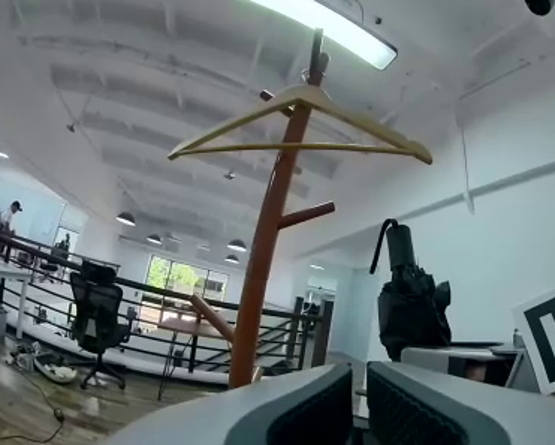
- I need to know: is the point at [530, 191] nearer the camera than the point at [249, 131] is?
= Yes.
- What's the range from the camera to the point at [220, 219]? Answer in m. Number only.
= 5.49
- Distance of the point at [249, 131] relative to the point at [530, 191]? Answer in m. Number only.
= 3.59
